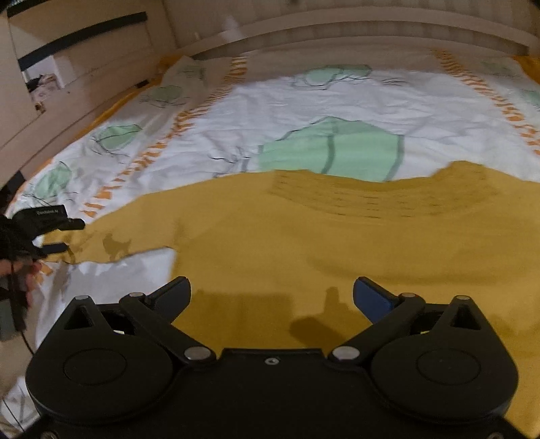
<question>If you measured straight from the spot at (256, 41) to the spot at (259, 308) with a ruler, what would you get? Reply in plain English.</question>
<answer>In the real scene, the spot at (256, 41) and the spot at (259, 308) are separated by 1.171 m, point to point.</answer>
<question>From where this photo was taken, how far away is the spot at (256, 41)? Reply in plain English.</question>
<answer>In camera coordinates, the spot at (256, 41) has a depth of 0.938 m.</answer>
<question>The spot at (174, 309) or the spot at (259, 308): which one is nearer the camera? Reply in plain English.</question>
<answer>Of the spot at (174, 309) and the spot at (259, 308), the shallower in depth is the spot at (174, 309).</answer>
